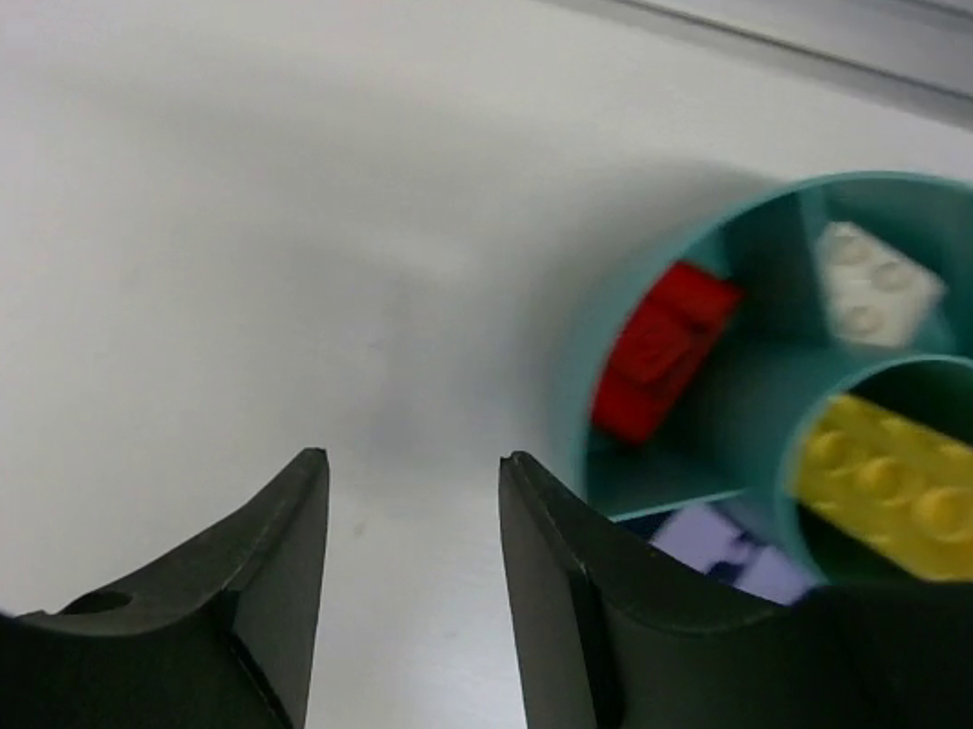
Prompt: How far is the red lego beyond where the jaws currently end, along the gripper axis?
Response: 7.0 centimeters or so.

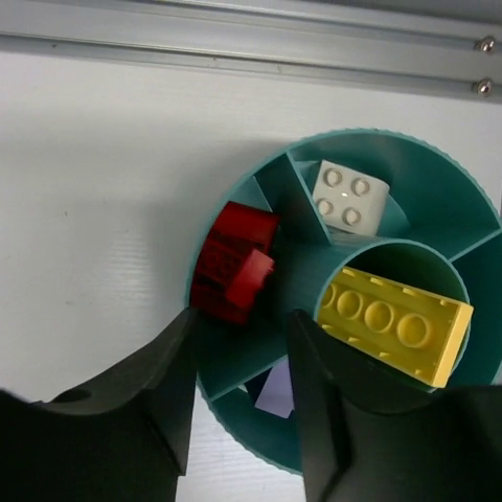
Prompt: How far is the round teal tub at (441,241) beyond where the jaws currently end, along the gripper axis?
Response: 5.7 centimeters or so.

